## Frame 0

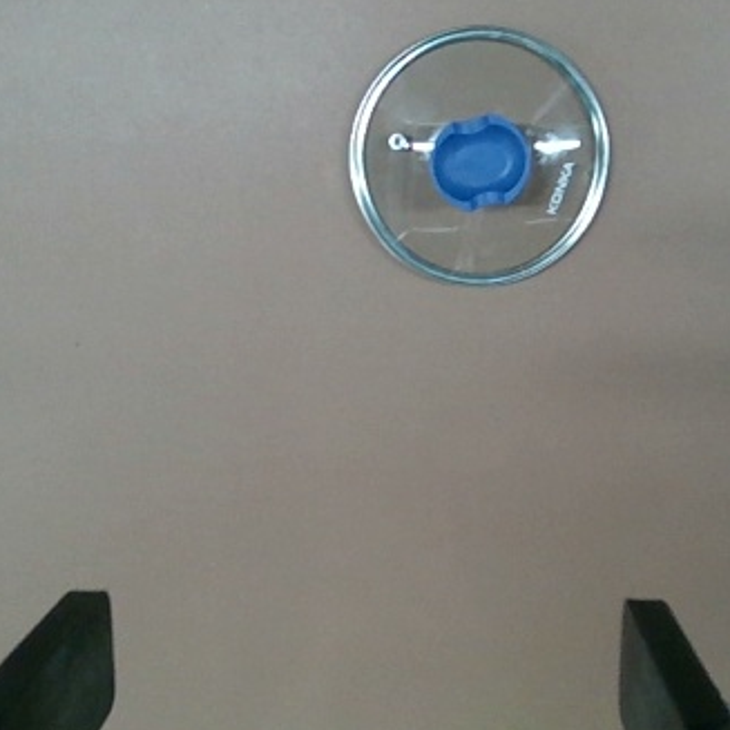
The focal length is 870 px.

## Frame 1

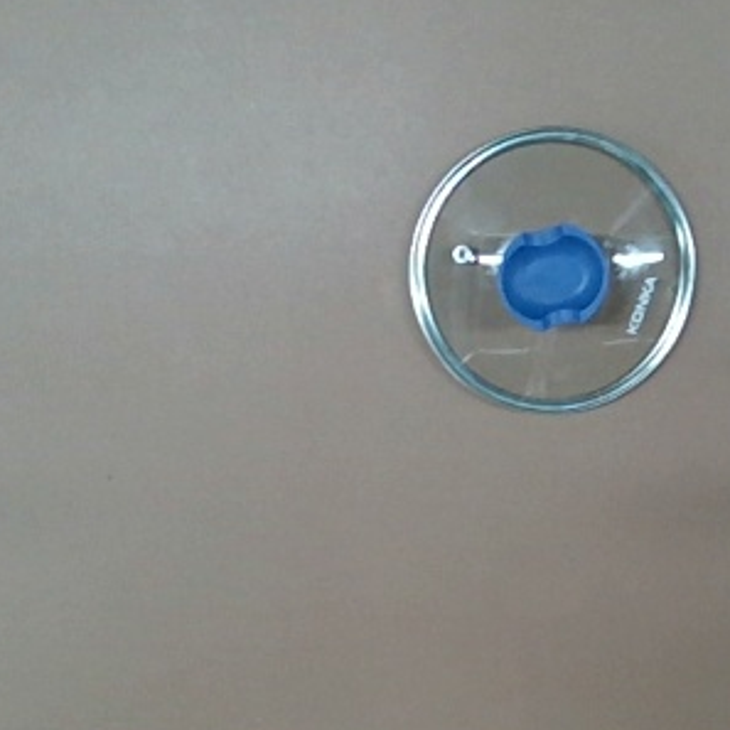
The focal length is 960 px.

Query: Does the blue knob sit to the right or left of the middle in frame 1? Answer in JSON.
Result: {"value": "right"}
